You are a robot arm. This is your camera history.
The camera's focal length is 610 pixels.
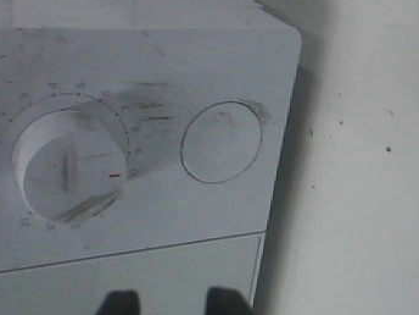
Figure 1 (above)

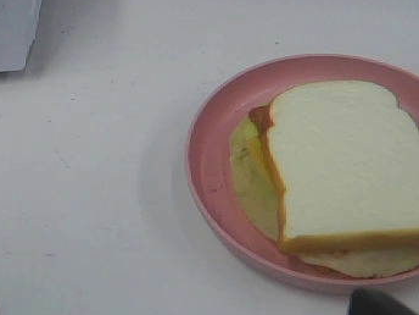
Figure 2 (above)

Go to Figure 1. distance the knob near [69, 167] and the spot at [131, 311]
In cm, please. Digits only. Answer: 10.5
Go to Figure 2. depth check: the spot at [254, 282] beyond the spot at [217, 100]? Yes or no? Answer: no
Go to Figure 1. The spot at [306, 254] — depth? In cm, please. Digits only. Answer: 27.5
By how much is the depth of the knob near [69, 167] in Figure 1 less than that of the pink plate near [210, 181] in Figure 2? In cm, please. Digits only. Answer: 23.7
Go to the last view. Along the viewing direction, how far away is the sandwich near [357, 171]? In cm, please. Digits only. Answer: 39.6
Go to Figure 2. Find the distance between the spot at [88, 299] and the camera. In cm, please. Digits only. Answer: 38.7
